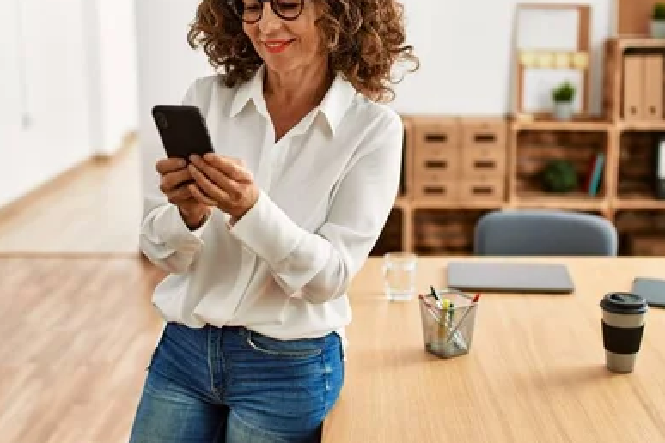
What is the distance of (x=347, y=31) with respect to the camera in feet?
5.66

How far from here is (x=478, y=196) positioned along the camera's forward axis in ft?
16.2

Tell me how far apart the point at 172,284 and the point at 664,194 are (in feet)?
12.0

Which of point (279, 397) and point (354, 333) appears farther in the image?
point (354, 333)

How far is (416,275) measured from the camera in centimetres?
258

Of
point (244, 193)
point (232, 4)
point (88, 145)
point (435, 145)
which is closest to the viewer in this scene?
point (244, 193)

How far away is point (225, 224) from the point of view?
1717 millimetres

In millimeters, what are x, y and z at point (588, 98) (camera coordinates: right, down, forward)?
(1327, -637, 5063)

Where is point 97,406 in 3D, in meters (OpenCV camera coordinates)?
(-0.83, 0.65, 3.56)

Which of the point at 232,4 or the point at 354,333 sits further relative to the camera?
the point at 354,333

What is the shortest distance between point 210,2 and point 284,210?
1.39ft

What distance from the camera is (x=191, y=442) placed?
69.1 inches

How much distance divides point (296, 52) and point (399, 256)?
2.79 ft

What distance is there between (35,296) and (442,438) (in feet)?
11.4

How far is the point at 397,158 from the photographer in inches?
67.4

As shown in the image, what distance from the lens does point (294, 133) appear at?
1717 millimetres

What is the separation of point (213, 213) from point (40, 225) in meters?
4.63

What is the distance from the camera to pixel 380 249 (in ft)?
17.3

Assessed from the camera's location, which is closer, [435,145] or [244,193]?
[244,193]

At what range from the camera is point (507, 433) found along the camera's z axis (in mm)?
1701

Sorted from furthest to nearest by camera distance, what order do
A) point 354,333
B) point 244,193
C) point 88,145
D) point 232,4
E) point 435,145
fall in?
point 88,145 → point 435,145 → point 354,333 → point 232,4 → point 244,193

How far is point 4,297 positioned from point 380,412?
11.1 ft

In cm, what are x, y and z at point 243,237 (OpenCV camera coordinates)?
(-14, 3, 154)
